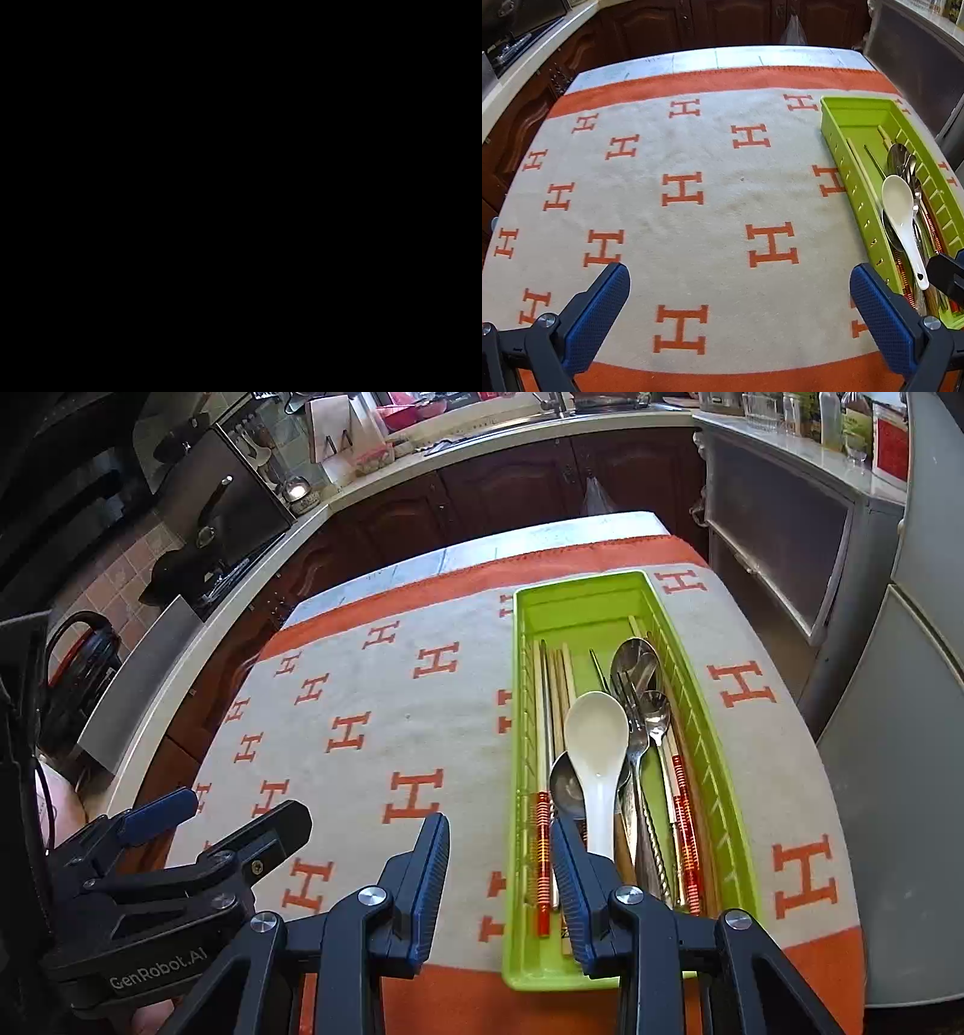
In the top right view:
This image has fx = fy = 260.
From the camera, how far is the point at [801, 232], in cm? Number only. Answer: 25.1
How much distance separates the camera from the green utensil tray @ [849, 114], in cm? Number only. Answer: 31.7
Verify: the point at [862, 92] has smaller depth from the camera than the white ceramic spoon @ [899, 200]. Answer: Nope
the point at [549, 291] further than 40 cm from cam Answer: Nope
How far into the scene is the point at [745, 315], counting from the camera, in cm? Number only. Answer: 21.1
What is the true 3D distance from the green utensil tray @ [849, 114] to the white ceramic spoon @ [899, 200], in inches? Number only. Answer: 5.7
